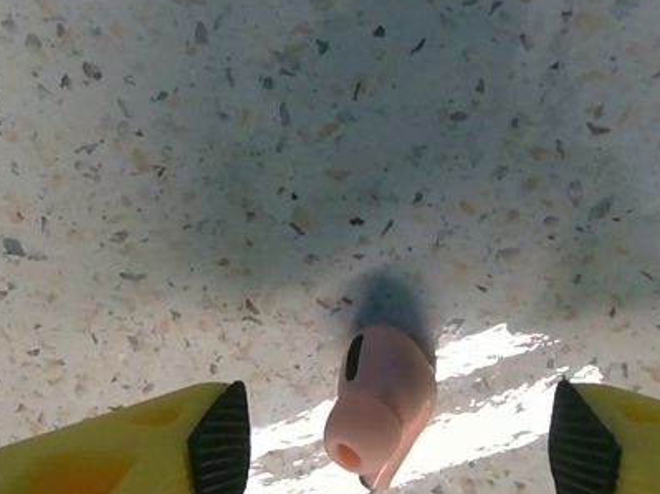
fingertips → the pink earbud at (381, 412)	0.3 centimeters
